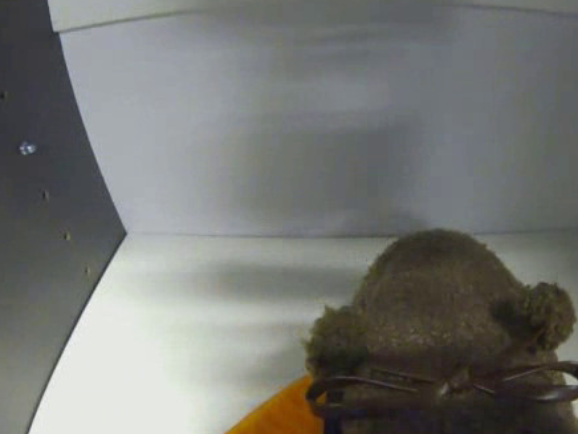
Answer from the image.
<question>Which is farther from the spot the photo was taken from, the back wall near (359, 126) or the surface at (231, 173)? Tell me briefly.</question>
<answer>That would be the surface at (231, 173).</answer>
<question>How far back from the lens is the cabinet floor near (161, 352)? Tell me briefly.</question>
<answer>Close to 223 millimeters.</answer>
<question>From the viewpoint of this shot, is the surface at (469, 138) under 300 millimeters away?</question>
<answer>Yes</answer>
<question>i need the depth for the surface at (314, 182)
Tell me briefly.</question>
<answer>Somewhere near 254 millimeters.</answer>
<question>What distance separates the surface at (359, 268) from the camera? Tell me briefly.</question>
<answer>Its depth is about 261 millimeters.</answer>
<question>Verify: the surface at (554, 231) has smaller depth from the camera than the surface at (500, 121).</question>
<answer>No</answer>
